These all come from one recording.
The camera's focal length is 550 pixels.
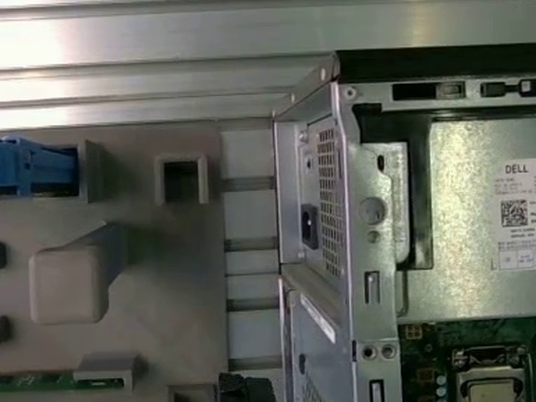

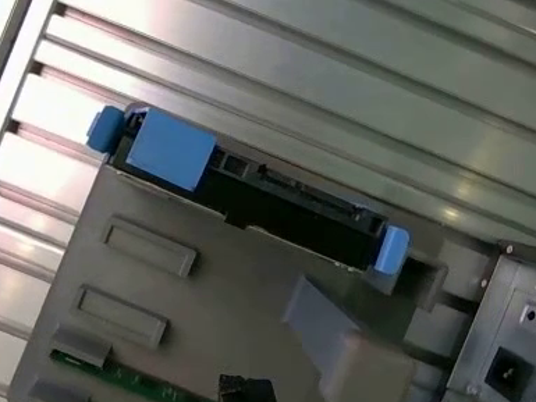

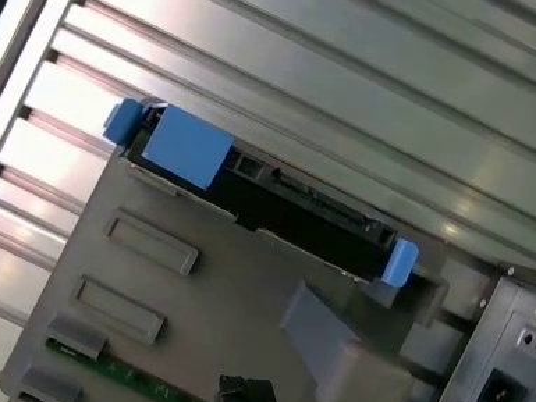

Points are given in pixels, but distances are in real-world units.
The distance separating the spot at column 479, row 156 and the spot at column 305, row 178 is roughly 11 centimeters.
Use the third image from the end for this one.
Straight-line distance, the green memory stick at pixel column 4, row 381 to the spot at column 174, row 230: 14 centimeters.
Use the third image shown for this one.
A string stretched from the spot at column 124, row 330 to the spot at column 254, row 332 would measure 8 centimeters.
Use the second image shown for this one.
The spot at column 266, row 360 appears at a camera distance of 35 centimeters.
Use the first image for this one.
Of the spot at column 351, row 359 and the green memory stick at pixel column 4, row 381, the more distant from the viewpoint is the green memory stick at pixel column 4, row 381.
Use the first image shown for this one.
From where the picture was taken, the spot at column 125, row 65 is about 35 centimeters away.
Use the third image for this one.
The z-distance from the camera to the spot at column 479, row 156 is 37 centimeters.
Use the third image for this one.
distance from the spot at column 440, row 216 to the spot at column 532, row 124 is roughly 8 centimeters
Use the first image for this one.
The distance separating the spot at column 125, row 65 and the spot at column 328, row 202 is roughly 16 centimeters.
